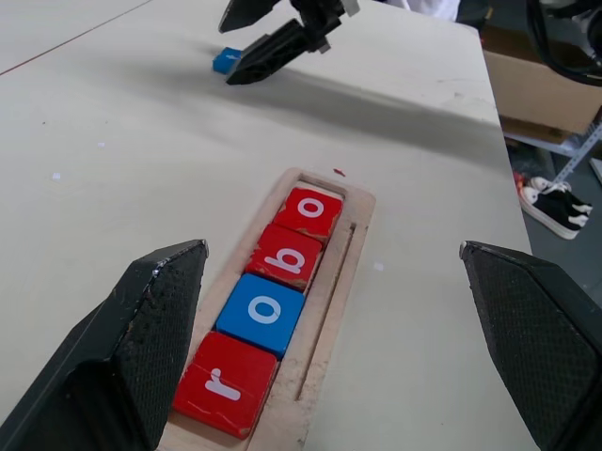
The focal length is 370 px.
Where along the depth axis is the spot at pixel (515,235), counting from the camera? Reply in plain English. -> I'd estimate 24.1 cm.
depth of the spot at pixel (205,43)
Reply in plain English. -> It's about 34.6 cm away.
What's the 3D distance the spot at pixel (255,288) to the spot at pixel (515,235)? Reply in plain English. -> I get 17.9 cm.
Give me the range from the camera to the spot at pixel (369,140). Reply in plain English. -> Maybe 28.6 cm.
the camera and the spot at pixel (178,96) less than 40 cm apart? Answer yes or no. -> yes
